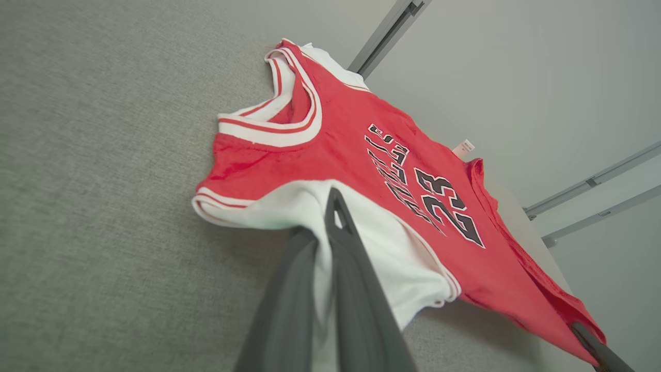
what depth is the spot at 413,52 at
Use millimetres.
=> 662 millimeters.
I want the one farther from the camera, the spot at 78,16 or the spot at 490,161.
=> The spot at 490,161.
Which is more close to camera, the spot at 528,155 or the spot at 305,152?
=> The spot at 305,152.
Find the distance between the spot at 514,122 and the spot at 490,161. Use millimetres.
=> 175 millimeters.
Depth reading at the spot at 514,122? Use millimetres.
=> 811 millimeters.
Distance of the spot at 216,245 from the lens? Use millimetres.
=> 144 millimeters.
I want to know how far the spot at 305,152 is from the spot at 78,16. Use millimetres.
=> 195 millimeters.
